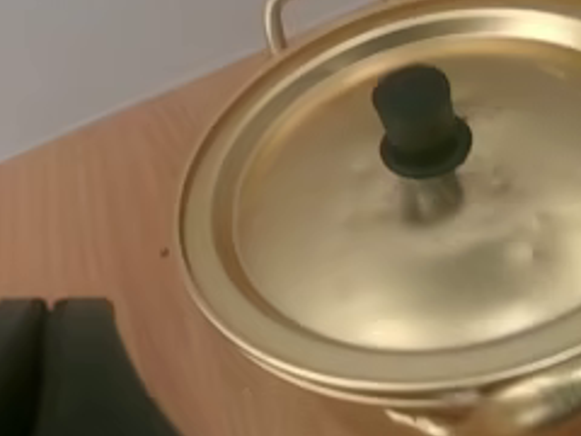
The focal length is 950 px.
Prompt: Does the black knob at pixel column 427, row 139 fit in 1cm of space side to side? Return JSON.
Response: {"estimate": false}

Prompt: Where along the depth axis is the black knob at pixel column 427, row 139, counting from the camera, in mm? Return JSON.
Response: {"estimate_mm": 278}

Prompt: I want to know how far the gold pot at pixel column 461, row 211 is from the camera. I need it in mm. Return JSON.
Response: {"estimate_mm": 269}

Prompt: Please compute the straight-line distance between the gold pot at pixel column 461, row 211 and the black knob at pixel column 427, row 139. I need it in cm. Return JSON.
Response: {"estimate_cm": 2}

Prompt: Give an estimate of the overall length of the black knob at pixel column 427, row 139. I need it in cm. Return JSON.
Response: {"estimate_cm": 3}

